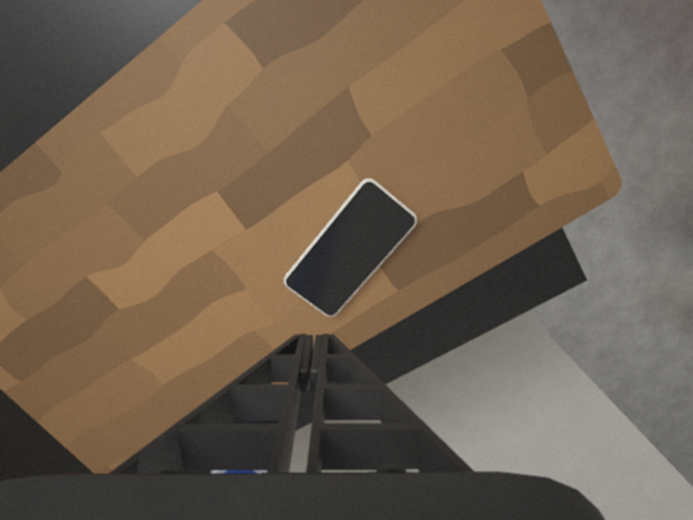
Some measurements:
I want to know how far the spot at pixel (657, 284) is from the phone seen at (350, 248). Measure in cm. 141.2 cm.
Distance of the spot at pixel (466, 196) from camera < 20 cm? No.
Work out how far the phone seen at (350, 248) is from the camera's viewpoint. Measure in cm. 39.7 cm.
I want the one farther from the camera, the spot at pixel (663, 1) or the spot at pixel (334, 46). The spot at pixel (663, 1).
